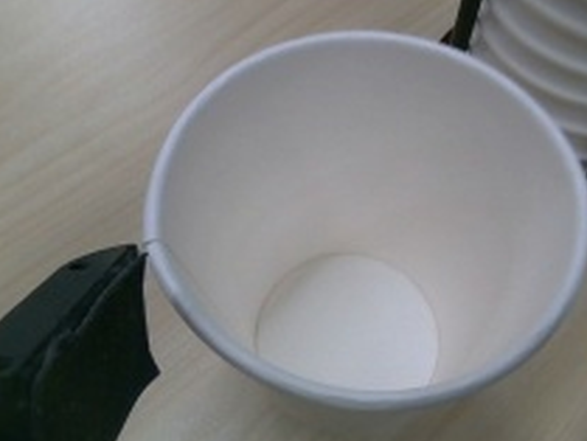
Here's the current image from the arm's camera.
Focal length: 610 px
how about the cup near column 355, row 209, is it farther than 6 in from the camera yes
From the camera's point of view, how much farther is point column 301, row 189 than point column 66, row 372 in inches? approximately 4.3 in
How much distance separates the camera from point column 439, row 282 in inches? approximately 7.7 in
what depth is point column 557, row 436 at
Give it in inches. approximately 7.3 in
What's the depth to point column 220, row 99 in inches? approximately 5.7 in
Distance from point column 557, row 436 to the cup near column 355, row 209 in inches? approximately 3.8 in
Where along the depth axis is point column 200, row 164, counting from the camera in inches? approximately 5.8 in
